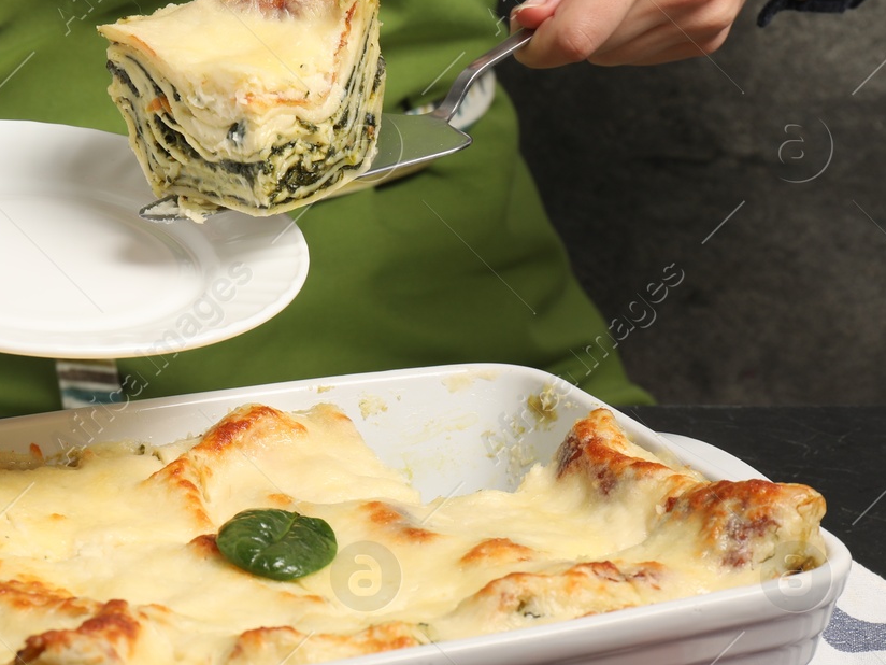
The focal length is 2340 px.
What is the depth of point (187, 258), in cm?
91.8
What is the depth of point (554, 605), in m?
0.734
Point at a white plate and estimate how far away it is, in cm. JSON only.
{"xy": [28, 243], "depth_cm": 90.8}
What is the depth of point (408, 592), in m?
0.771
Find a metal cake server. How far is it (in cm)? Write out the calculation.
Location: (401, 131)
Endpoints: (143, 217), (532, 34)
Size in pixels = √((532 − 143)² + (217 − 34)²) = 430 px
True size ≈ 16.8 cm
Depth = focal length × true size / size in pixels = 2340 × 16.8 / 430 = 91.4 cm
